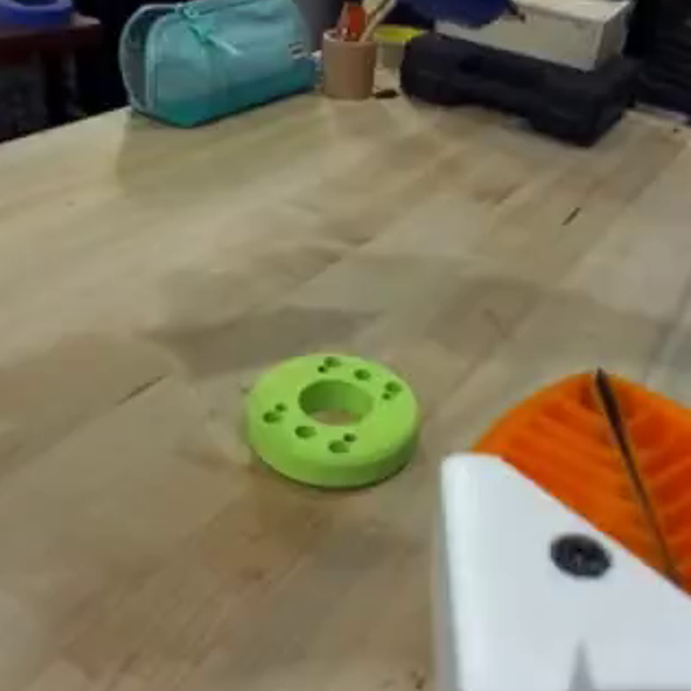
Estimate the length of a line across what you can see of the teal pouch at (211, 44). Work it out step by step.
Physical size ≈ 10.4 cm
Endpoints: (201, 0), (229, 113)
Size in pixels = √((229 - 201)² + (113 - 0)²) = 116 px
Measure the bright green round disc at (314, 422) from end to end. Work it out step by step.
Physical size ≈ 8.4 cm
Endpoints: (248, 422), (416, 422)
Size in pixels = 416 - 248 = 168 px
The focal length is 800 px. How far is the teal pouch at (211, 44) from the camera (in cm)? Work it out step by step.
Distance = focal length · physical size / size in pixels = 800 · 10.4 / 116 = 71.7 cm
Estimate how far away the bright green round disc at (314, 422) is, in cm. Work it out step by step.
Distance = focal length · physical size / size in pixels = 800 · 8.4 / 168 = 40.0 cm
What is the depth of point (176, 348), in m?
0.460
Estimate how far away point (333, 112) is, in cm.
81.2
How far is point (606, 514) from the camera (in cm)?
12.6
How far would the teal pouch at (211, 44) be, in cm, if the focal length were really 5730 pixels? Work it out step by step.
Distance = focal length · physical size / size in pixels = 5730 · 10.4 / 116 = 513.7 cm
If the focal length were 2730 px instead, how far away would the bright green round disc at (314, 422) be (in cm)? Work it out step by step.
Distance = focal length · physical size / size in pixels = 2730 · 8.4 / 168 = 136.5 cm
